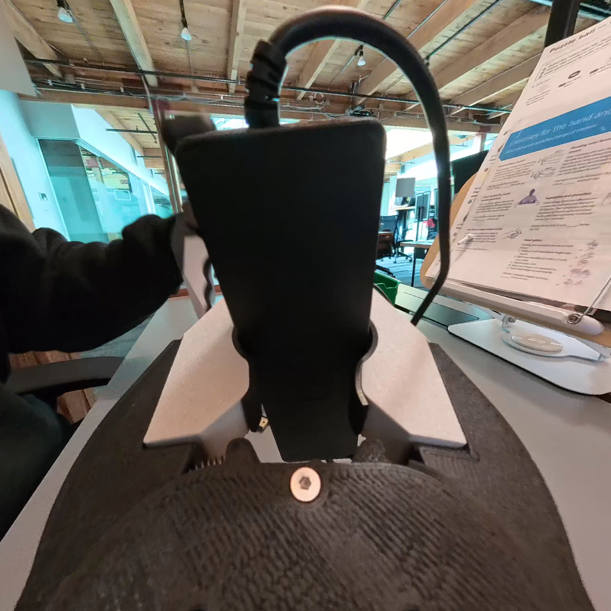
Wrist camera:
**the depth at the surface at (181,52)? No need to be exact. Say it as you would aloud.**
Three hundred eighty-five centimetres

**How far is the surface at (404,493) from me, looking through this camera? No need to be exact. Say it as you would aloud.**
Five centimetres

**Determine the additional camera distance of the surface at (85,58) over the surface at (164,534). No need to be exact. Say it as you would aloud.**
Three hundred seventy-eight centimetres

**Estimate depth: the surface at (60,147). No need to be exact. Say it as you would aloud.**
Four hundred twenty-four centimetres

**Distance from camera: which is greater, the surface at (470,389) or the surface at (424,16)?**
The surface at (424,16)

